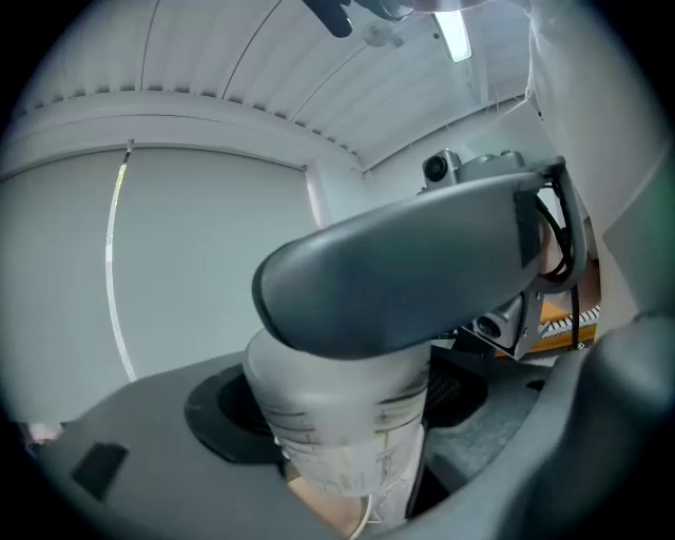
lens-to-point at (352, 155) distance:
2.14m
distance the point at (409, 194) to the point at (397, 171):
0.43m
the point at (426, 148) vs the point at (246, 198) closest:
the point at (246, 198)
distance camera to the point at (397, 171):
2.14m
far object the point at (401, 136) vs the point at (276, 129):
the point at (401, 136)
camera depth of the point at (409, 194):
2.10m
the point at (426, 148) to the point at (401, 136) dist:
0.40m
